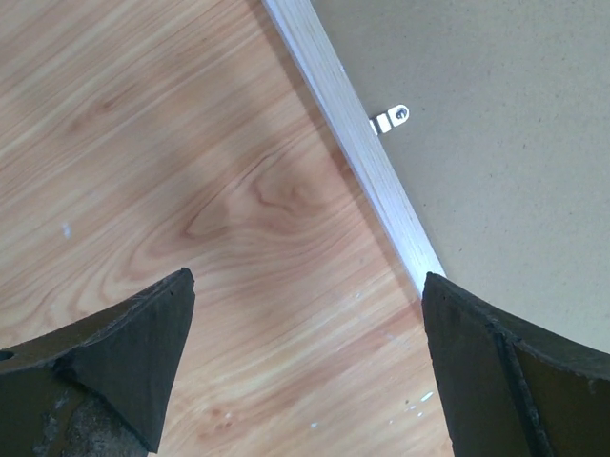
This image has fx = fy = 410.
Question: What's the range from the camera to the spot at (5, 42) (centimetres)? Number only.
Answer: 17.4

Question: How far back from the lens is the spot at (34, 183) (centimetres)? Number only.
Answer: 19.2

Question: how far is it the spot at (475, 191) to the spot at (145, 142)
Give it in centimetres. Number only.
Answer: 16.1

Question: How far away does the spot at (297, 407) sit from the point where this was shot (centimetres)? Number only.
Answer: 24.1

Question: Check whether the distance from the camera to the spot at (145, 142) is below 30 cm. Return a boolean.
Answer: True

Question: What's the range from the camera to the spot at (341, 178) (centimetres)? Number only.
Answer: 20.3

